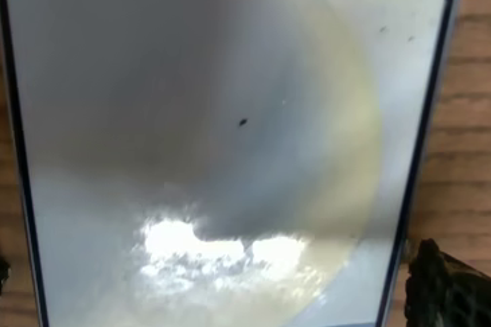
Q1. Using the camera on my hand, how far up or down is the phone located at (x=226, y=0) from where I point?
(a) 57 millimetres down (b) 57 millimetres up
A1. (b) 57 millimetres up

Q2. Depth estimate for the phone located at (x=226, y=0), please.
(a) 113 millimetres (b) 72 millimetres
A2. (b) 72 millimetres

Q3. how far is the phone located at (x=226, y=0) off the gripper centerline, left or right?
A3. 4 millimetres to the right.

